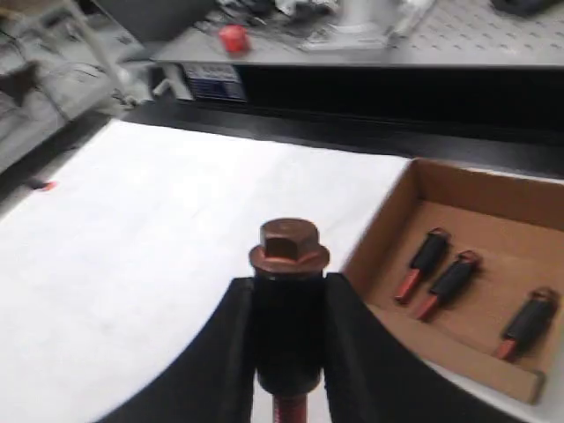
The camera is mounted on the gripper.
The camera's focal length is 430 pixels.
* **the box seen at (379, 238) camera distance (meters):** 0.379
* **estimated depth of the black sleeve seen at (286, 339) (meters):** 0.101
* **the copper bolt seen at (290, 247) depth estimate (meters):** 0.097
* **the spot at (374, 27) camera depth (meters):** 0.576
